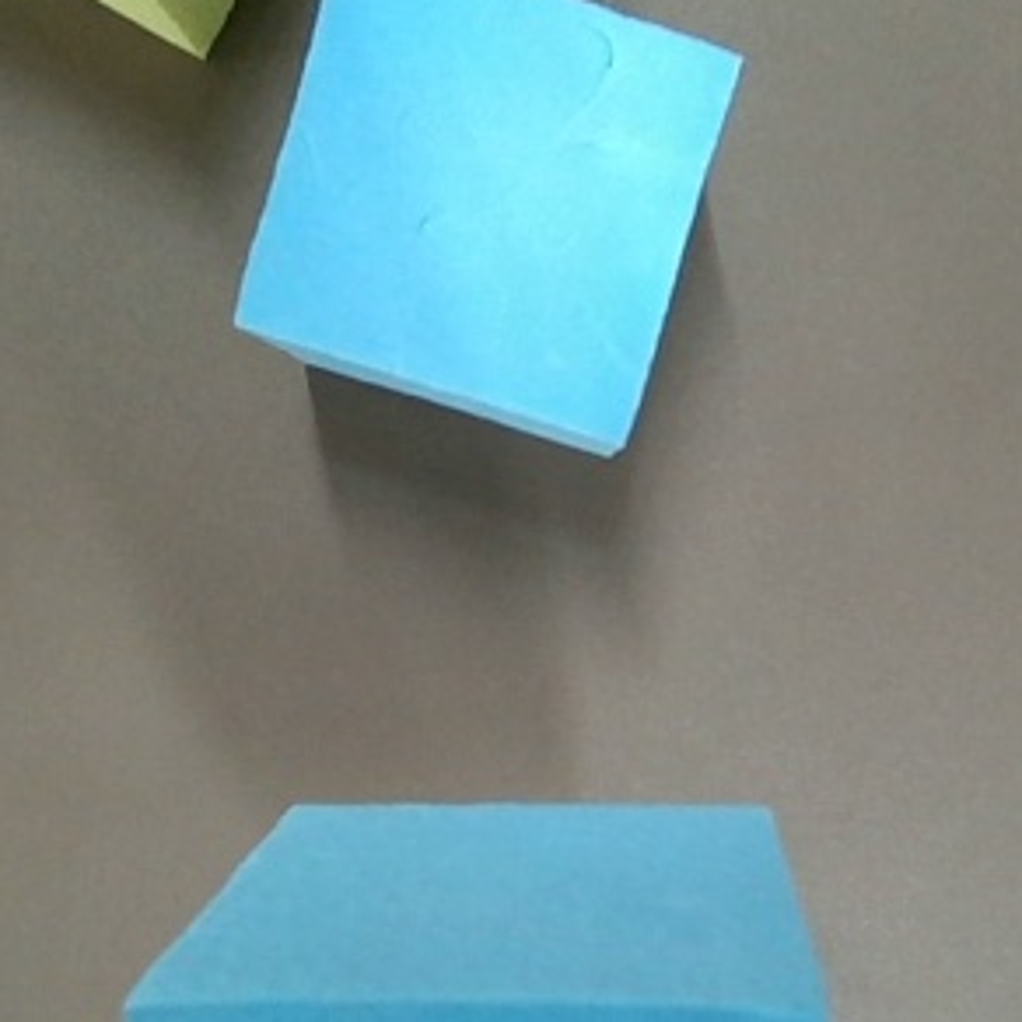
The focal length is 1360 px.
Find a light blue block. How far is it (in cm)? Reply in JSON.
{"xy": [502, 141], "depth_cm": 19.6}
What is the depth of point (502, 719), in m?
0.266
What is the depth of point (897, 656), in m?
0.267
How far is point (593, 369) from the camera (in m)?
0.200
